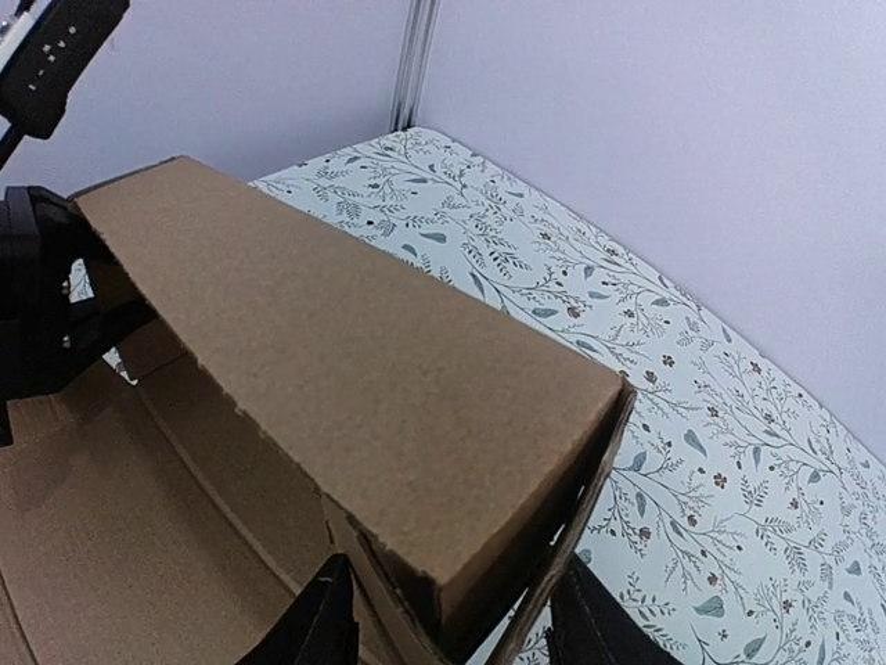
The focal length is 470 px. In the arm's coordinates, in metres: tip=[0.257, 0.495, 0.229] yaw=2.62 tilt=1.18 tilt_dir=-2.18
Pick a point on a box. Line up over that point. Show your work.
Box: at (327, 402)
Spot straight below the gripper: (450, 572)
Offset right in the picture ≈ -0.025 m
Offset up in the picture ≈ 0.013 m
Picture right, in the arm's axes = (cos(yaw), sin(yaw)) = (cos(2.62), sin(2.62)) = (-0.867, 0.498)
Picture up, in the arm's axes = (-sin(yaw), cos(yaw)) = (-0.498, -0.867)
Move = offset right * picture right + offset up * picture up = -0.025 * (-0.867, 0.498) + 0.013 * (-0.498, -0.867) = (0.015, -0.024) m
New position = tip + move = (0.257, 0.495) + (0.015, -0.024) = (0.272, 0.471) m
Length of the move = sqrt(0.015^2 + (-0.024)^2) = 0.028 m
Already lined up (within 0.02 m)? 0.028 >= 0.02, so no
